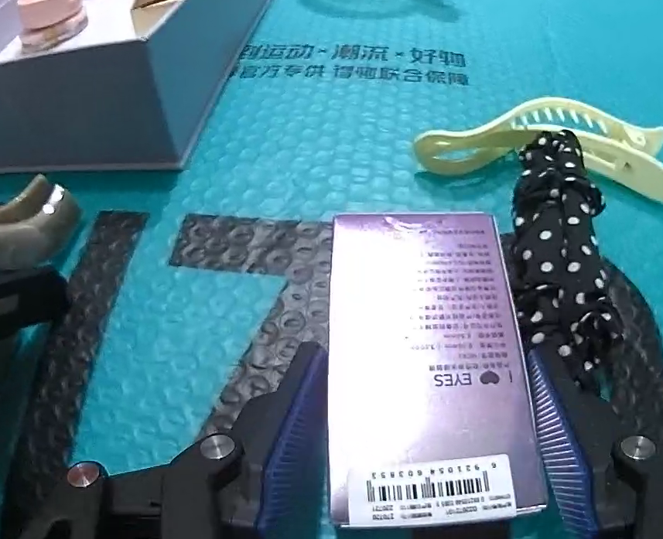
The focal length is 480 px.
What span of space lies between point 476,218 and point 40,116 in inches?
6.91

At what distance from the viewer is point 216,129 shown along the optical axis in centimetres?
19.5

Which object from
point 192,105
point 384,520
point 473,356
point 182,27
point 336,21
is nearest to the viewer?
point 384,520

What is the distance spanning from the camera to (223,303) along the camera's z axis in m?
0.15

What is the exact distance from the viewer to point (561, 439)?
0.273 ft

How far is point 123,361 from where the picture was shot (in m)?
0.14

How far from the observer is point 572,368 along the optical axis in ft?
0.36

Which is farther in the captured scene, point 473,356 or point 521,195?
point 521,195

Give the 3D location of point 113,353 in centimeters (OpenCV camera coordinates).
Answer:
(-6.9, 2.7, 13.8)

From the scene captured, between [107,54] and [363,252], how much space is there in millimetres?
113

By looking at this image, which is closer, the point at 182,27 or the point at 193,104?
the point at 182,27

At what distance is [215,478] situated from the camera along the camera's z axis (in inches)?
3.02

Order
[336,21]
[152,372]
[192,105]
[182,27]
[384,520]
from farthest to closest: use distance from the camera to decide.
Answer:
1. [336,21]
2. [192,105]
3. [182,27]
4. [152,372]
5. [384,520]

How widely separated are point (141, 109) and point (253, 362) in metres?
0.10

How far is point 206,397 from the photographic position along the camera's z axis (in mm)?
129

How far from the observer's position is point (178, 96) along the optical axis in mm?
169

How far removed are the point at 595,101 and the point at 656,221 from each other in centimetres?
7.9

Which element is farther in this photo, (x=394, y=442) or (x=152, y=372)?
(x=152, y=372)

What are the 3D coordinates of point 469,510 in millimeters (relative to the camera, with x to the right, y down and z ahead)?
(28, 54, 92)

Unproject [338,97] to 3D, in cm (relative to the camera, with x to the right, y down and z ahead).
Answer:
(0.1, -7.6, 20.2)

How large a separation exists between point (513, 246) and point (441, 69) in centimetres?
11.8

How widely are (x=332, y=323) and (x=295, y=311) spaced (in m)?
0.02

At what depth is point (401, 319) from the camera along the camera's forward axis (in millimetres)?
122
